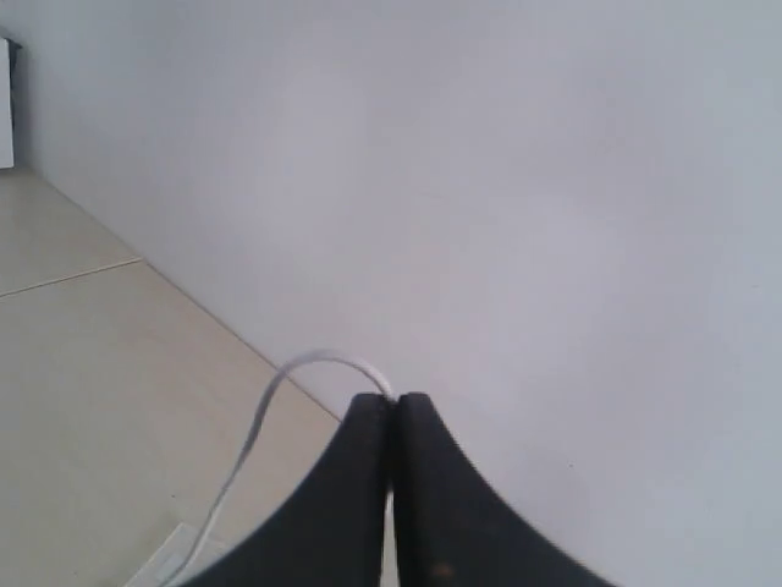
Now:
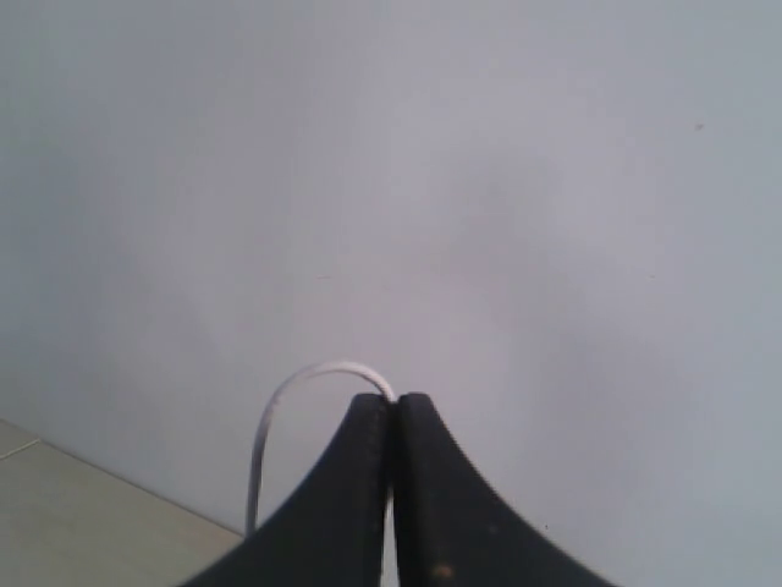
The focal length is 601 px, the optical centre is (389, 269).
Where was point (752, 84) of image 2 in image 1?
out of view
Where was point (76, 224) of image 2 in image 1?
[207, 79]
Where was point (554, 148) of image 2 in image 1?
[694, 138]
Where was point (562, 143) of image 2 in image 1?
[704, 136]
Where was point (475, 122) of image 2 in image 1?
[622, 90]
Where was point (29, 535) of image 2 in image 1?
[126, 341]
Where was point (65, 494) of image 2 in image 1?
[158, 313]
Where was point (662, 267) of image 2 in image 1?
[762, 280]
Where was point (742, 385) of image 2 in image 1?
out of view
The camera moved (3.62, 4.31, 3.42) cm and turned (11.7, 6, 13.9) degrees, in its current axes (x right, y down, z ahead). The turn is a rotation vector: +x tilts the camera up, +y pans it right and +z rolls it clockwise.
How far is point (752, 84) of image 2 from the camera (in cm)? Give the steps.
Same point in image 1: out of view, so can't triangulate
Depth ≈ 38.6 cm
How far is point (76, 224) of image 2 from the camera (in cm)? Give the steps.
Same point in image 1: (207, 79)
Lens distortion: small
Without the rotation = (207, 79) rotated by (-11.7, -6, -13.9) degrees = (118, 258)
Shift in x = 118 - 76 = 42 px
Pixels from centre = 118 - 389 = -271 px
Depth = (focal length · move right - pixels from centre · move ahead) / shift = (601 · 3.62 - (-271) · 3.42) / 42 = (2175.62 - (-926.82)) / 42 = 3102.44 / 42 = 73.9 cm
